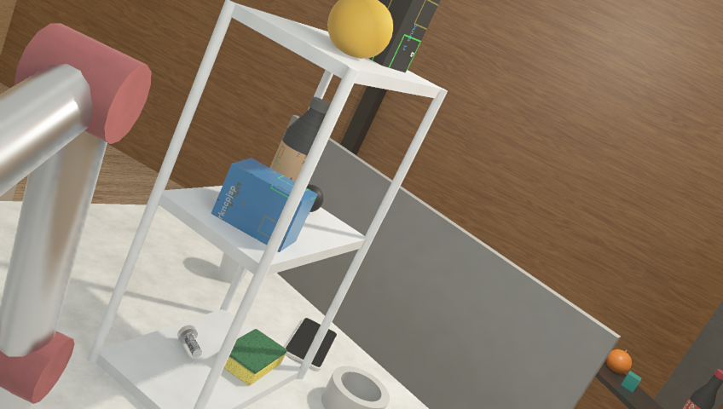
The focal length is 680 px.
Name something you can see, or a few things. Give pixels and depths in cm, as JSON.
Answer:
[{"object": "box", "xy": [260, 202], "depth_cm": 90.1}, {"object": "bolt", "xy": [190, 339], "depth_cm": 108.4}, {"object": "phone", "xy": [304, 340], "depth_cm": 129.7}, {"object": "sponge", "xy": [254, 356], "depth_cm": 110.2}]

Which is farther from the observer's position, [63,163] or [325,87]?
[325,87]

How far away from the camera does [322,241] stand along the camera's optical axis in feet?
3.323

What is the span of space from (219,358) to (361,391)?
394 millimetres

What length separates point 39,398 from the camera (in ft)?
2.308

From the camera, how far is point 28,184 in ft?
1.942

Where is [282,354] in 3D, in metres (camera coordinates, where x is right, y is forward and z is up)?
(-0.133, 1.150, -0.254)

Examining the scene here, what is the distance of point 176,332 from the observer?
1121 mm

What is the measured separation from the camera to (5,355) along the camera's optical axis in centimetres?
67.1

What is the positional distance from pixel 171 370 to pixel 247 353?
127mm

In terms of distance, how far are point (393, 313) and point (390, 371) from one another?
0.133 metres

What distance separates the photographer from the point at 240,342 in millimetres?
1123

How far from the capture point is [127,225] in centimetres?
141.9

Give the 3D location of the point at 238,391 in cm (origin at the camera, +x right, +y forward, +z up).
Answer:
(-19.0, 105.2, -28.9)

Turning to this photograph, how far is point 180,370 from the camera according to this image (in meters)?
1.037

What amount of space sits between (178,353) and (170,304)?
16.5cm

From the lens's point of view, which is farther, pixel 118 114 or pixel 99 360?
pixel 99 360

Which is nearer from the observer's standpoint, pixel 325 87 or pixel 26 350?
pixel 26 350
